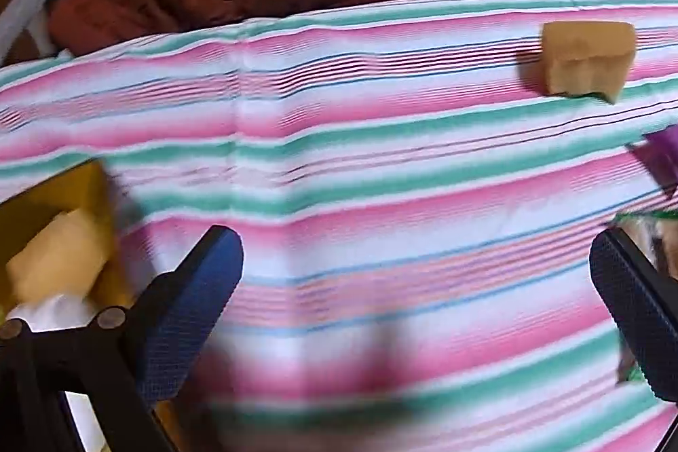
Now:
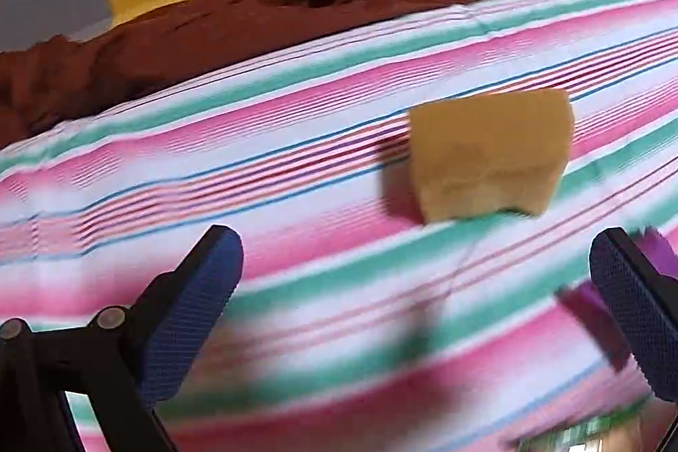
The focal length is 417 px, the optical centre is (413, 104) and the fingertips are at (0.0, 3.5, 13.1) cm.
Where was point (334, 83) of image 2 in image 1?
[480, 17]
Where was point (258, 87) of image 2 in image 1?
[430, 12]
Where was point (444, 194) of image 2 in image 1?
[564, 68]
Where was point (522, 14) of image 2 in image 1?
out of view
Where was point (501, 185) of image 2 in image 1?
[594, 72]
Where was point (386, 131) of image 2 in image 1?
[519, 46]
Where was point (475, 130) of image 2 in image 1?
[584, 33]
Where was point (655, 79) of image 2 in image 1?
out of view
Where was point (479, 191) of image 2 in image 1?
[582, 72]
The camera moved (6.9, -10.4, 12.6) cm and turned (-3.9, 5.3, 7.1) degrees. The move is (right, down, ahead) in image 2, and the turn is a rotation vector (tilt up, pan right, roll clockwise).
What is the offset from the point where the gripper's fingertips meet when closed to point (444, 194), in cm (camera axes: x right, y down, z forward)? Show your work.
Same point in image 1: (564, 68)
Lens distortion: small
Corrected for the turn = (564, 68) rotated by (3.9, -5.3, -7.1) degrees = (516, 25)
Parallax in y = 25 - 194 = -169 px
Pixels from centre = 25 - 104 = -79 px
Depth = (focal length * move down - pixels from centre * move ahead) / parallax = (417 * (-10.4) - (-79) * 12.6) / (-169) = (-4336.8 - (-995.4)) / (-169) = -3341.4 / (-169) = 19.8 cm
Right of the camera = (x - centre x) * depth / focal length = (444 - 413) * 19.8 / 417 = 1.5 cm
Down from the camera = (y - centre y) * depth / focal length = (194 - 104) * 19.8 / 417 = 4.3 cm
From the fingertips = (right, down, depth) - fingertips = (1.5, 4.3, 19.8) - (0.0, 3.5, 13.1) = (1.5, 0.8, 6.7) cm
If I closed now, would that point be between the fingertips? no
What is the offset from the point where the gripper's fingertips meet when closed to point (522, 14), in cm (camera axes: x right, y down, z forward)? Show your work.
Same point in image 1: out of view, so can't triangulate
Depth ≈ 32.8 cm
Right of the camera ≈ 8.9 cm
Down from the camera ≈ -7.4 cm
From the fingertips = (right, down, depth) - fingertips = (8.9, -7.4, 32.8) - (0.0, 3.5, 13.1) = (8.9, -10.9, 19.7) cm
If I closed now, would that point be between the fingertips? no
